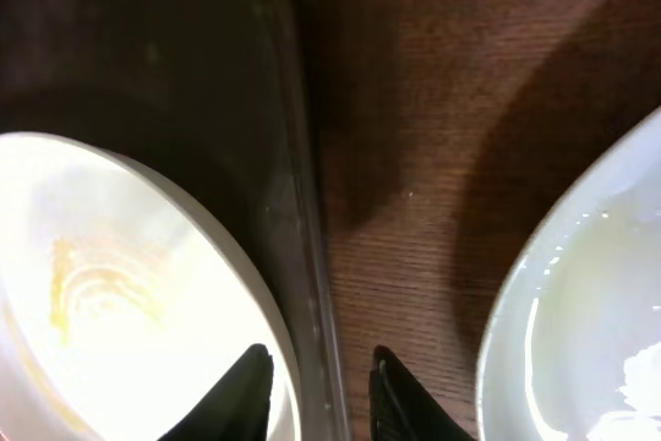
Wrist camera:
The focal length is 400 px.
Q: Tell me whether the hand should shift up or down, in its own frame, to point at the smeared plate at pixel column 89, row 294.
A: Down
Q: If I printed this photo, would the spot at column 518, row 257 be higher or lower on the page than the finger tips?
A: Higher
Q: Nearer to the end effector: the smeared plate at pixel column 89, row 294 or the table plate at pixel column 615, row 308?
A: The table plate
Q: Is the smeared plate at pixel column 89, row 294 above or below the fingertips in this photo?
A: Above
